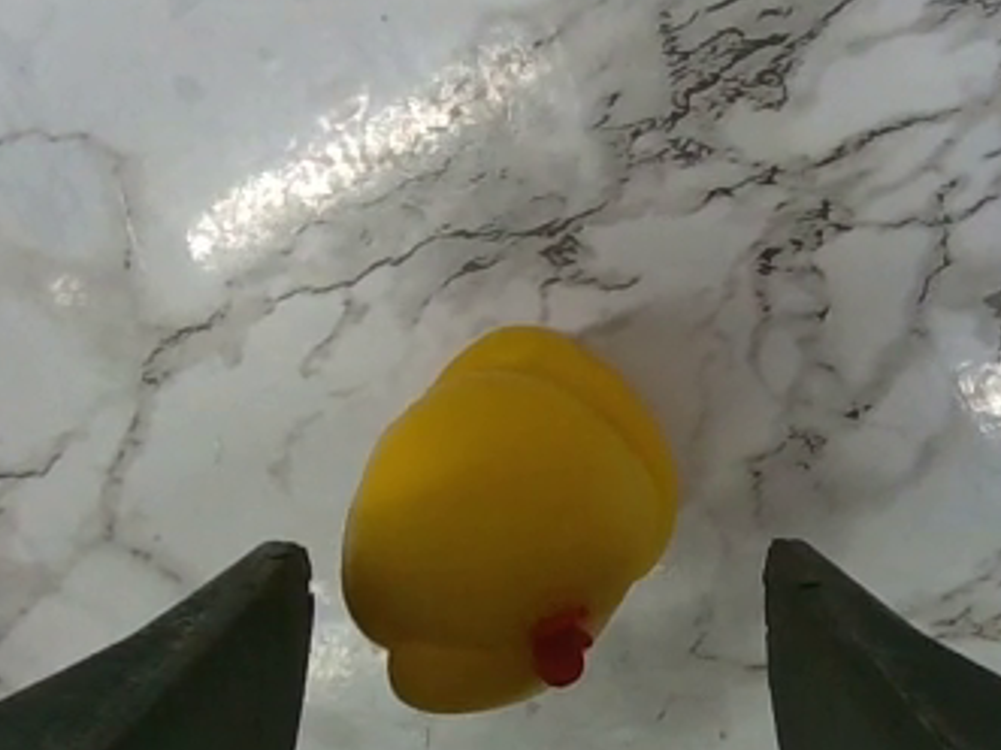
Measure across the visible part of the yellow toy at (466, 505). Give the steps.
True size ≈ 3.4 cm
Edge pixels: (380, 446), (614, 607)
Apparent size = √((614 - 380)² + (607 - 446)²) = 284 px
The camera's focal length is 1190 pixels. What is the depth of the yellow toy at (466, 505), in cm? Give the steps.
Distance from the camera = focal length × true size / apparent size = 1190 × 3.4 / 284 = 14.2 cm
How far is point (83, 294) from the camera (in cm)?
19.1
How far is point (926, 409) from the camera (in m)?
0.174
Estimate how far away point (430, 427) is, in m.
0.140
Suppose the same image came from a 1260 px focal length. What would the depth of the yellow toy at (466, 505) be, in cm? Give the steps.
Distance from the camera = focal length × true size / apparent size = 1260 × 3.4 / 284 = 15.1 cm
